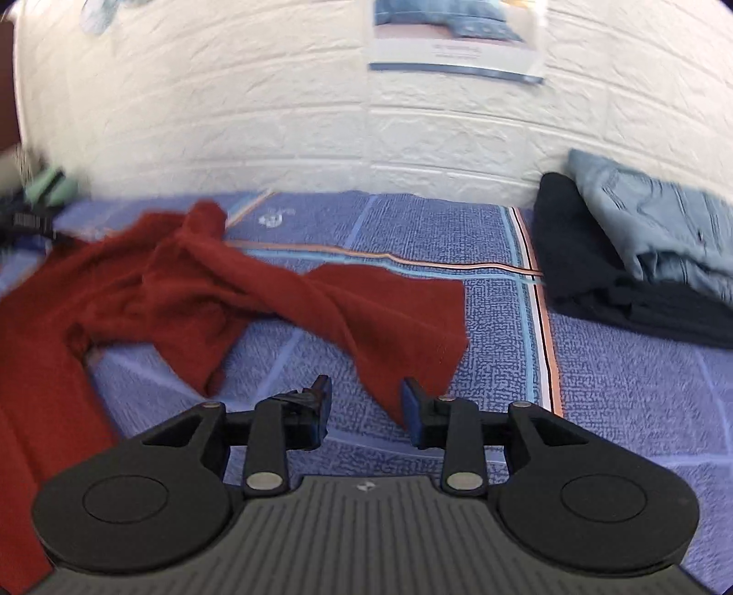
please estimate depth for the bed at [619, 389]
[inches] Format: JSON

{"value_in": 6.7}

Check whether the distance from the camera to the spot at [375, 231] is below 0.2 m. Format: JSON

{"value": false}

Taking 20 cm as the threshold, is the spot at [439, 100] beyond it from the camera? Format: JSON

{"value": true}

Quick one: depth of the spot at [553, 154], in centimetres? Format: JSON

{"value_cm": 32.9}

